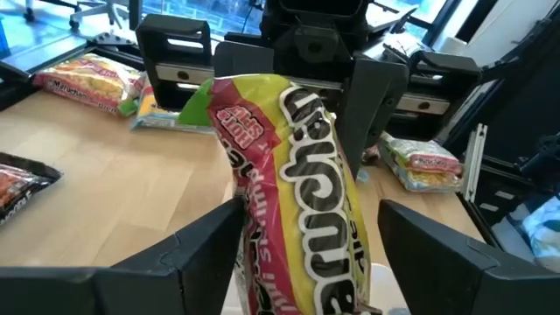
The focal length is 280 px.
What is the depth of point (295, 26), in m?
0.15
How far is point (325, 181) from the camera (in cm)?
8.5
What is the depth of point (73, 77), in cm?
38.9
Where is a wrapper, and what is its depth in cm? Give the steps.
Location: (289, 183)
Opposite edges: (244, 205), (351, 179)
Size in pixels = sqrt((351 - 244)**2 + (205 - 179)**2) = 110 px
Real size ~ 3.6 cm
Distance = focal length * real size / size in pixels = 280 * 3.6 / 110 = 9.2 cm
